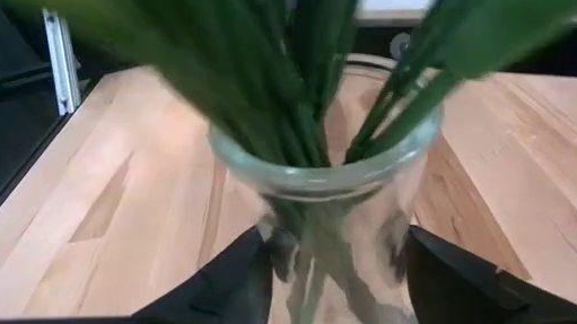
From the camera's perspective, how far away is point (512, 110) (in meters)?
0.281

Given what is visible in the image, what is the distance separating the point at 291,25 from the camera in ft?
0.220

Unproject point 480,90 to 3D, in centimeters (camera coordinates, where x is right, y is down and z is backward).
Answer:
(16.8, -6.2, -31.1)

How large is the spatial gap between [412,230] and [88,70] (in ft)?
1.920

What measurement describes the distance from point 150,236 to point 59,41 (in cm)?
38.3

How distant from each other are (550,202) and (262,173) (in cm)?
21.2

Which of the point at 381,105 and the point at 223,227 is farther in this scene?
the point at 223,227

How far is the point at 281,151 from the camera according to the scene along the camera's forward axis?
7.6 cm

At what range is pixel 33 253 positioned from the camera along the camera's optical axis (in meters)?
0.289

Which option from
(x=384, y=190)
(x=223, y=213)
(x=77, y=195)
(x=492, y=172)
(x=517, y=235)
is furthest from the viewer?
(x=77, y=195)

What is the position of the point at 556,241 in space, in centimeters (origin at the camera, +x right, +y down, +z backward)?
(14.5, 4.3, -18.7)

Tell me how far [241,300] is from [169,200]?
0.807 ft

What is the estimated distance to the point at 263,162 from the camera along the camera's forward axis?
0.072 meters

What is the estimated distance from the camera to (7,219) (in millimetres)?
334

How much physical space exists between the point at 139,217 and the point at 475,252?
0.794 ft

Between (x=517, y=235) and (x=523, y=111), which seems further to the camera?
(x=523, y=111)

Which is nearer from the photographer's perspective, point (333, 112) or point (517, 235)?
point (333, 112)

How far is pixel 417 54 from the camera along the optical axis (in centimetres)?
6.5

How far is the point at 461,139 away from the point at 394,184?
229mm

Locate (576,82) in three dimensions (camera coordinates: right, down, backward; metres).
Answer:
(0.238, -0.065, -0.288)

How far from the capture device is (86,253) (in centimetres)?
27.4

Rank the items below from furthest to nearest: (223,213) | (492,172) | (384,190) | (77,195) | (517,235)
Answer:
(77,195), (223,213), (492,172), (517,235), (384,190)

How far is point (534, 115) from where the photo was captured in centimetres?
26.9
